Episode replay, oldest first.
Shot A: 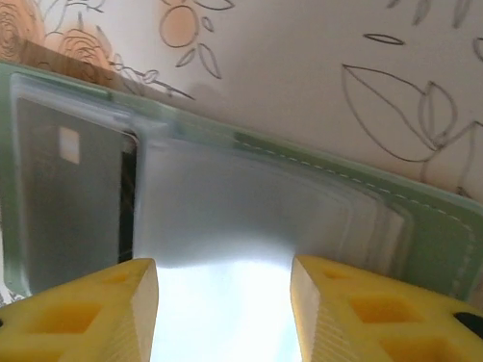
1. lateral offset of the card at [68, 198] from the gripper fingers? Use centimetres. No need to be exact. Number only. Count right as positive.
-5
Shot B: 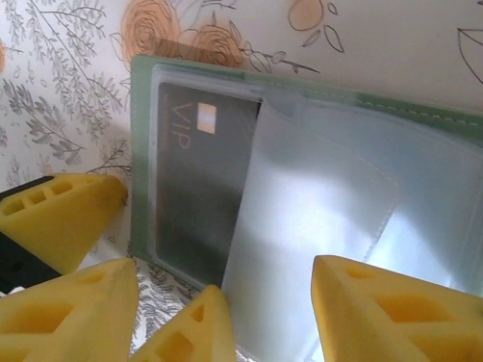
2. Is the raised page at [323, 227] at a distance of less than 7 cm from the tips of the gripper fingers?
Yes
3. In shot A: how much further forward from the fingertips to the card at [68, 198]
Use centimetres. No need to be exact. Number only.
4
